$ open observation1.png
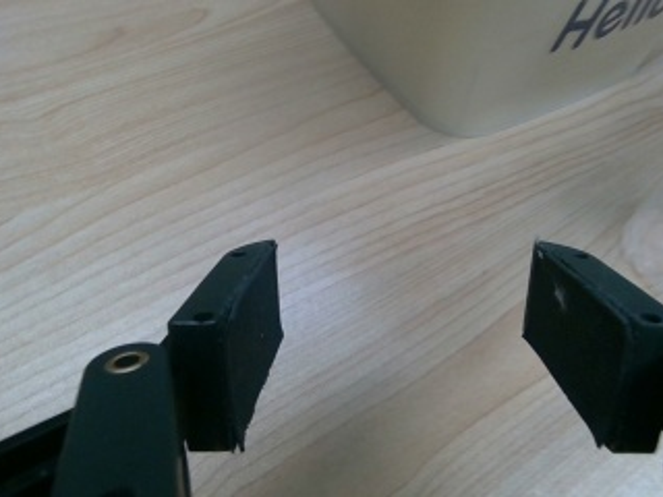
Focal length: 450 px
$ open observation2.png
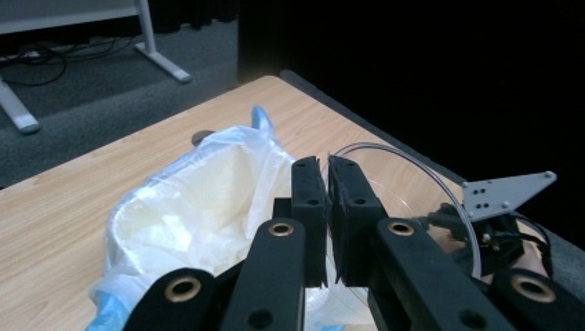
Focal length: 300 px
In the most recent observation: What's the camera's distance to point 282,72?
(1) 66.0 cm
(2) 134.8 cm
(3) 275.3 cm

(2) 134.8 cm

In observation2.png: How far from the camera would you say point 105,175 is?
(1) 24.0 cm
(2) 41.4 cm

(2) 41.4 cm

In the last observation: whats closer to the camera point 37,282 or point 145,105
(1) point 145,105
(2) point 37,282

(2) point 37,282

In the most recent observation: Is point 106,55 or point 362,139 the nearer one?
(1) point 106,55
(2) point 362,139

(2) point 362,139

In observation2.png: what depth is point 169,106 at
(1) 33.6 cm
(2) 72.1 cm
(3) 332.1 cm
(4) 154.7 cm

(4) 154.7 cm

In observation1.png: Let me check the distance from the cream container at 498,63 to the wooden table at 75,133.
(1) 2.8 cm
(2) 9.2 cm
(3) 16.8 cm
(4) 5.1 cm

(3) 16.8 cm

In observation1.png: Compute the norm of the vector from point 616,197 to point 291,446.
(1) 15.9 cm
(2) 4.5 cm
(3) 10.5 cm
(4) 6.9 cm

(1) 15.9 cm

